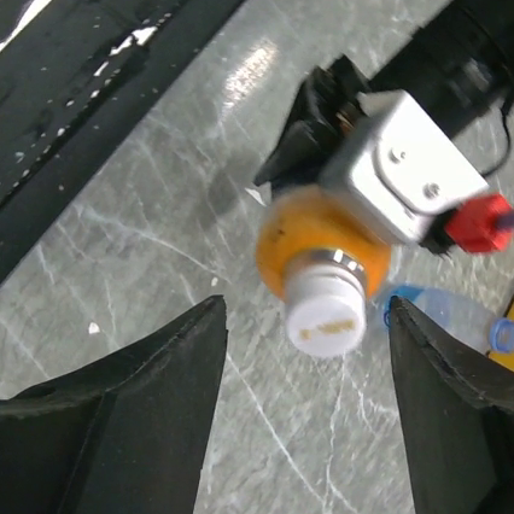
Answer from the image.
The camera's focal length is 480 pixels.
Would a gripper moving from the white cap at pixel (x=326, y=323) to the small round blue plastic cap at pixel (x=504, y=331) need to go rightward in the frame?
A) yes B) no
A) yes
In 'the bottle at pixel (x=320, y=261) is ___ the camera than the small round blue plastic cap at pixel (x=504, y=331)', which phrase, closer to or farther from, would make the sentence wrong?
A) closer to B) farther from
B) farther from
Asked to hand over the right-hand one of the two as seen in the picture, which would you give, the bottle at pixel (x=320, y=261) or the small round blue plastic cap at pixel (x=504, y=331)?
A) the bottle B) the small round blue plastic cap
B) the small round blue plastic cap
